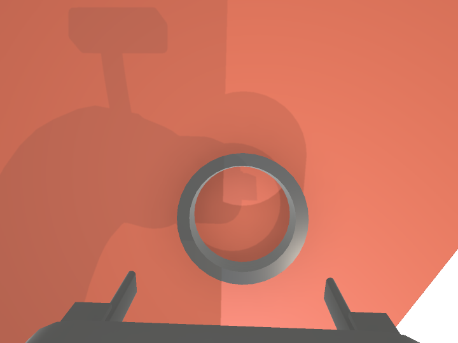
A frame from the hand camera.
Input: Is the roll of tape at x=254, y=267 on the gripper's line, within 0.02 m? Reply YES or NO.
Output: NO
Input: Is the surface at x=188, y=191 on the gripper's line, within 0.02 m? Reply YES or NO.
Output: NO
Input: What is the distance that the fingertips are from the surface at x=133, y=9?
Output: 0.223 m
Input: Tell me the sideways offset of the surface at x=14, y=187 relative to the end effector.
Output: 0.178 m left
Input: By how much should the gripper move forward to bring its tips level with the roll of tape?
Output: 0.075 m
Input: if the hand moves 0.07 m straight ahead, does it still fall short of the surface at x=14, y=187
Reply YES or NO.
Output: YES
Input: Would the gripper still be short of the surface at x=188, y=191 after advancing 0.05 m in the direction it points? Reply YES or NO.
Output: YES
